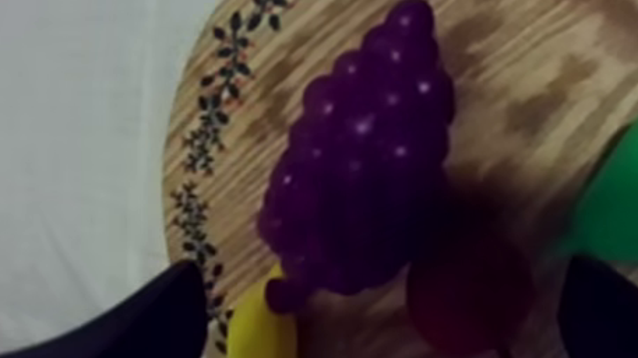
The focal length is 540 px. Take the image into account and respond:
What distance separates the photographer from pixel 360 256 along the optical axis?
0.662ft

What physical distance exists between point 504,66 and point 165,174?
0.580ft

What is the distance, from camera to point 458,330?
7.55 inches

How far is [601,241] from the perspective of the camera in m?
0.177

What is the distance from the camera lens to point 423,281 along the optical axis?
197 millimetres

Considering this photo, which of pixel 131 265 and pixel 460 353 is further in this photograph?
pixel 131 265

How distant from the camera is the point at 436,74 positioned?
0.647 ft

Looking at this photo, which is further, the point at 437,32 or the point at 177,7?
the point at 177,7

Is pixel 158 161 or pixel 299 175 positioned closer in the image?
pixel 299 175

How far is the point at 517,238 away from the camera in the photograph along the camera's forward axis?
0.222 meters

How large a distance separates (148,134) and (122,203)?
0.152 feet

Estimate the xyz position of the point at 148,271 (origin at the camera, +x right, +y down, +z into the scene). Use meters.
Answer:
(-0.101, 0.054, 0.305)

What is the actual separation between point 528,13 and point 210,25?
0.152 m

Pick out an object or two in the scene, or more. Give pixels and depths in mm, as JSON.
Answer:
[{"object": "small red fruit", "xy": [468, 288], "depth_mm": 189}, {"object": "round wooden board", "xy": [560, 2], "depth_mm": 205}, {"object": "banana", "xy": [261, 355], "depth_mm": 235}]

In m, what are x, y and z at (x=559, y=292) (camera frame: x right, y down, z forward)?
(0.104, 0.051, 0.216)

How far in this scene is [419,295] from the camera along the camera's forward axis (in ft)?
0.650

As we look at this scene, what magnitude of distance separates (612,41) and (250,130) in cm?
17.1

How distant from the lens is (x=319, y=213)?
19.8 centimetres
